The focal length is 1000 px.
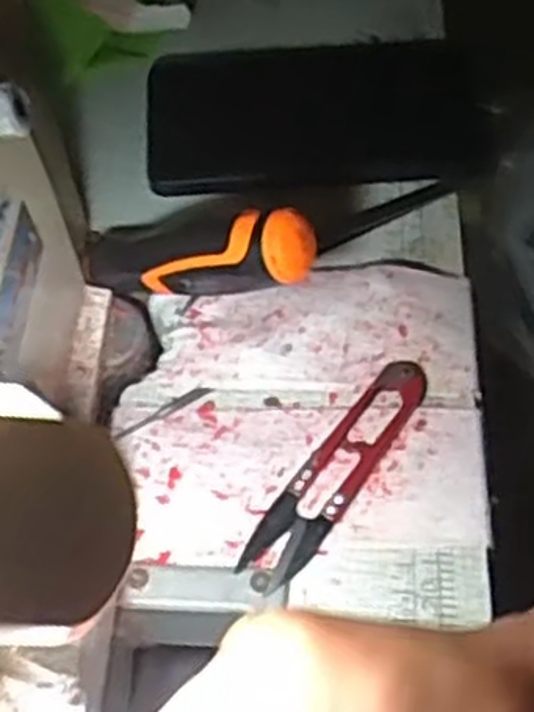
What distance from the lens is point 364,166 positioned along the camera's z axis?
45.8cm

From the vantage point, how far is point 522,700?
0.786 feet

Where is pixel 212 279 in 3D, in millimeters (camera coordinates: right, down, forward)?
(-21, -30, 386)

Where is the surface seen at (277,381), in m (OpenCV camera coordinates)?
(0.004, 0.010, 0.406)

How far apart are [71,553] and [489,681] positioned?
12.4cm

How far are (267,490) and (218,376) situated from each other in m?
0.050

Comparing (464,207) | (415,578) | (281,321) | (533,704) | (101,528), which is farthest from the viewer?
(464,207)

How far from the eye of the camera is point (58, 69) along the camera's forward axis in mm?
479

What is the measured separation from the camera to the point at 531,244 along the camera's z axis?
18.22 inches

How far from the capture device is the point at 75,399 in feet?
1.303

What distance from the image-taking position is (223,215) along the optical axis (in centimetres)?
45.4

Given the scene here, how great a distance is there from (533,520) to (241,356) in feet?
1.895

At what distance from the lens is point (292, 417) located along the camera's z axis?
40.4 cm

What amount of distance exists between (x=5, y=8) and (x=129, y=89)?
72 millimetres

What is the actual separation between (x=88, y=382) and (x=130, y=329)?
33 mm

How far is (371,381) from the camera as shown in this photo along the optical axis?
41.4 cm

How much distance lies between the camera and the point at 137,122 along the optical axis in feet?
1.585

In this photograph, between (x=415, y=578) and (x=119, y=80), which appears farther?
(x=119, y=80)

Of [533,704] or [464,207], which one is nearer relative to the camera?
[533,704]

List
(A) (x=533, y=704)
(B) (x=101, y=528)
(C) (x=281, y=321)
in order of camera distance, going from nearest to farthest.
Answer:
(B) (x=101, y=528)
(A) (x=533, y=704)
(C) (x=281, y=321)

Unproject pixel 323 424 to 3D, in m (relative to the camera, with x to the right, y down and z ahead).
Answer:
(0.022, 0.027, 0.402)

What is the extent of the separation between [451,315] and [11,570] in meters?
0.300
